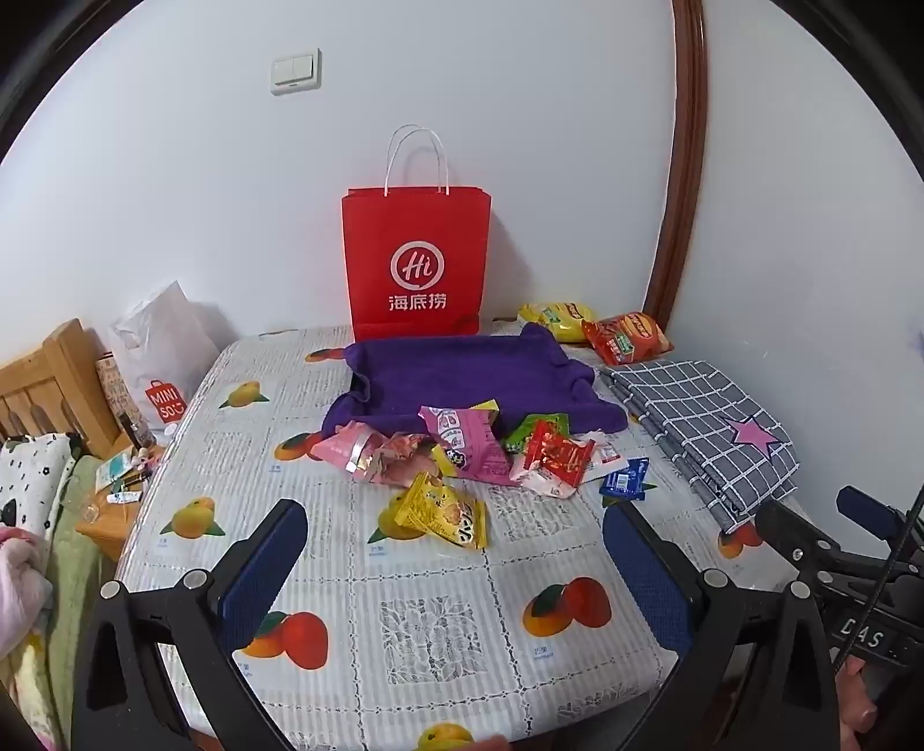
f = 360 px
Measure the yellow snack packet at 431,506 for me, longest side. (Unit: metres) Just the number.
0.083
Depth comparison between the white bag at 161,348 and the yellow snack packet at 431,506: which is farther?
white bag
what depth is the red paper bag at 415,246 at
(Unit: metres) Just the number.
0.511
